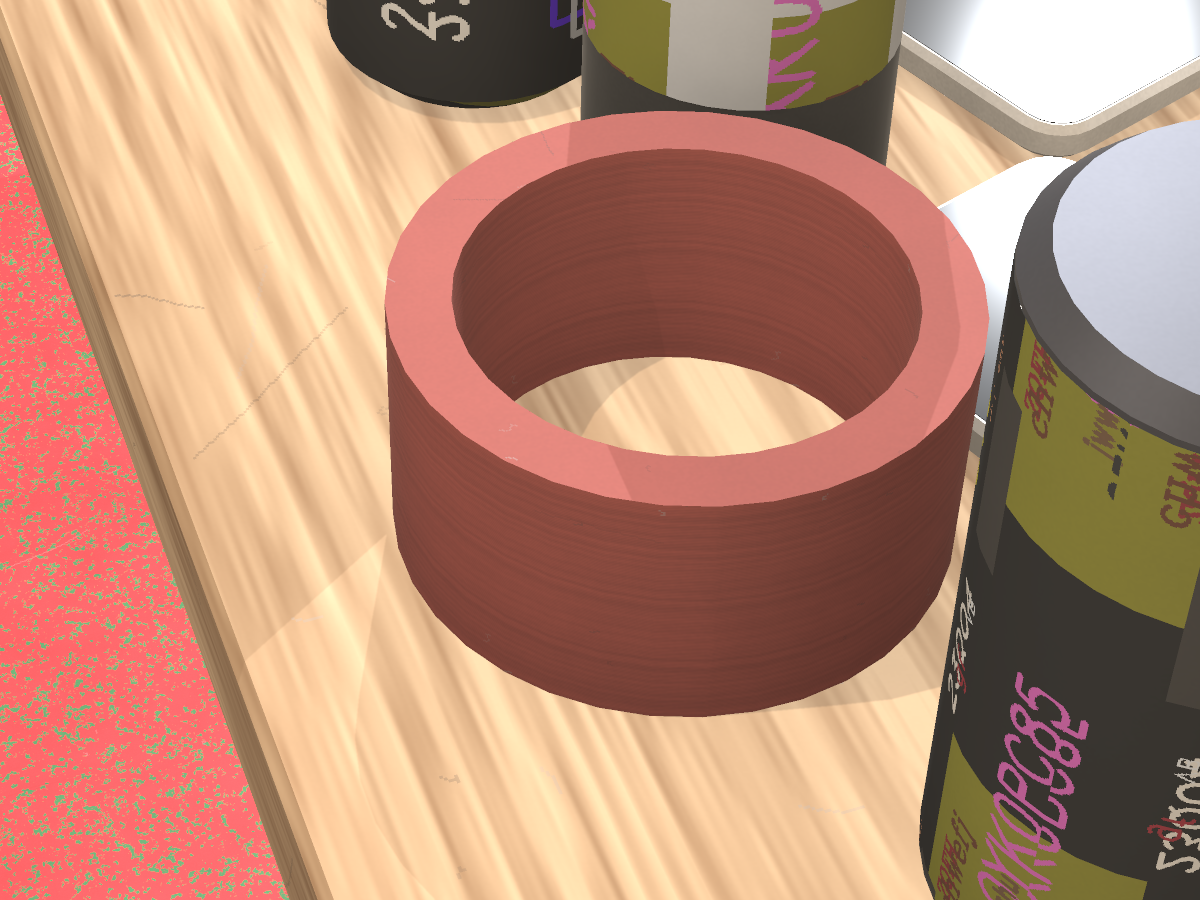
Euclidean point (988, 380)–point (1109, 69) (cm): 10.1
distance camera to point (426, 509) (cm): 44.0
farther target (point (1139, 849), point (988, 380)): point (988, 380)
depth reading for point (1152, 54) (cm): 56.0
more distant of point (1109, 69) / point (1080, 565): point (1109, 69)
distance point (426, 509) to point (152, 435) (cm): 7.0
